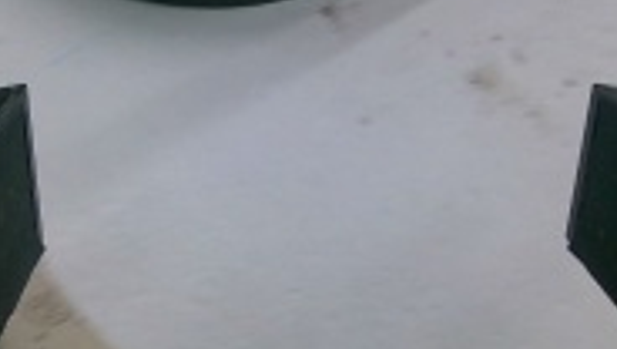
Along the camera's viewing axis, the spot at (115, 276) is 17.4 cm out.
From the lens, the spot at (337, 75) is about 21.5 cm away.
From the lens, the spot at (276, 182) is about 19.2 cm away.
